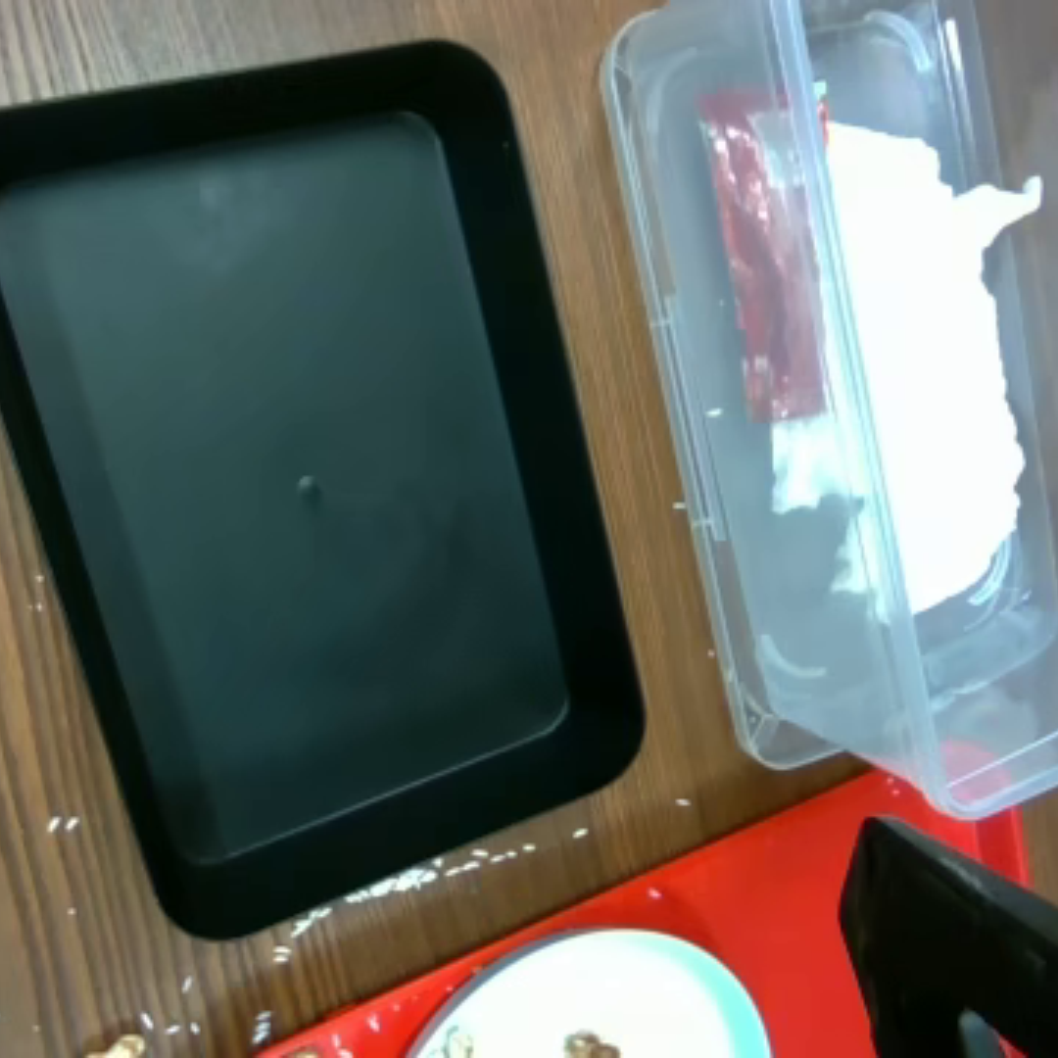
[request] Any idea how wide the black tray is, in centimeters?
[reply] 19.6 centimetres.
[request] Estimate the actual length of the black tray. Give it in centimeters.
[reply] 28.6 centimetres.
